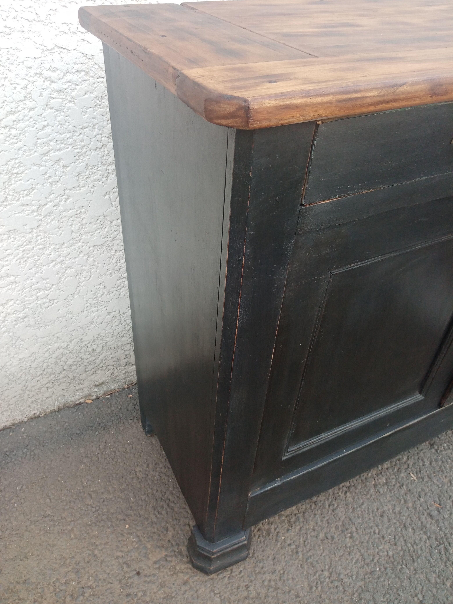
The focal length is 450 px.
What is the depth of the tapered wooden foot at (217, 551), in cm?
101.5
